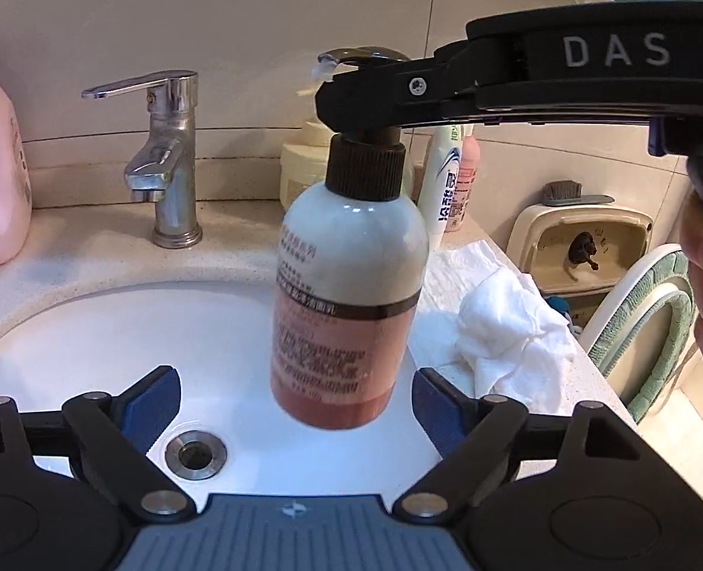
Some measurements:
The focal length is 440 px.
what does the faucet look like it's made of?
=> shiny chrome-like metal
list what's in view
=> A sink with a faucet, a pump bottle, some other bottles and a tube, a crumpled white cloth or tissue, a soap dish with a brush on it, a toilet seat and black gripper parts.
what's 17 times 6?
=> It's 102
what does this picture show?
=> A black gripper is at a bathroom sink, with a white and pink pump bottle hanging from a black arm marked DAS over the basin.
How far does the camera sit from the sink at [27, 323]?
=> 30.9 centimeters
